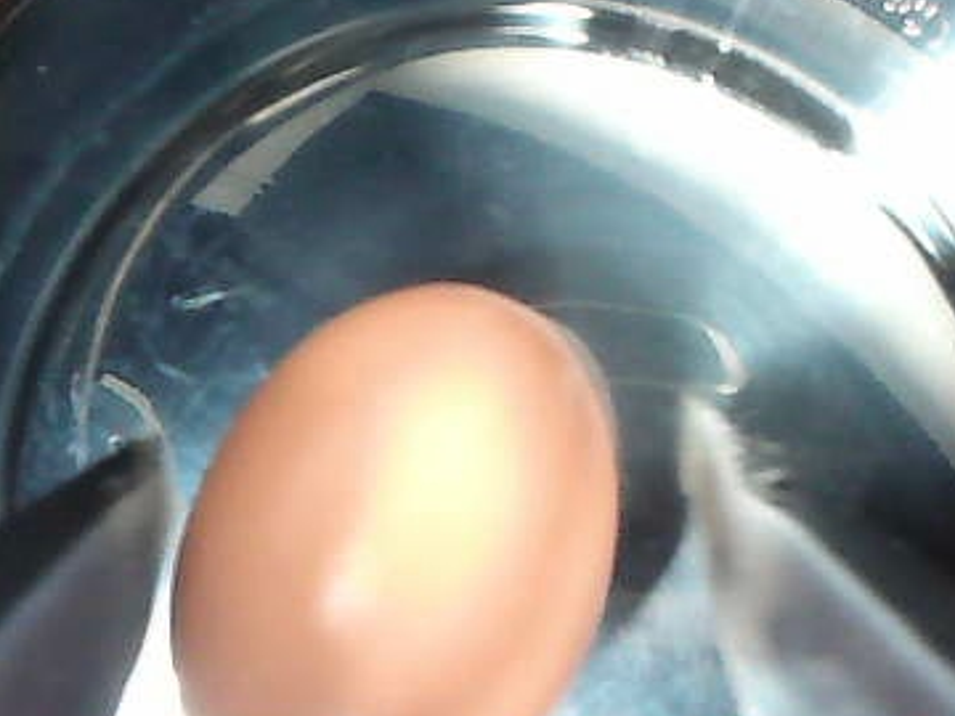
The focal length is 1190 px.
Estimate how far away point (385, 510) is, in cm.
11.2
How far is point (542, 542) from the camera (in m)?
0.116
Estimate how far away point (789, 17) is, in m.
0.151
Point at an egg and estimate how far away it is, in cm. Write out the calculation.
Location: (399, 547)
Endpoints: (208, 478), (578, 663)
Size in the image = √((578 - 208)² + (663 - 478)²) = 414 px
Actual size ≈ 4.1 cm
Depth = focal length × actual size / size in the image = 1190 × 4.1 / 414 = 11.8 cm
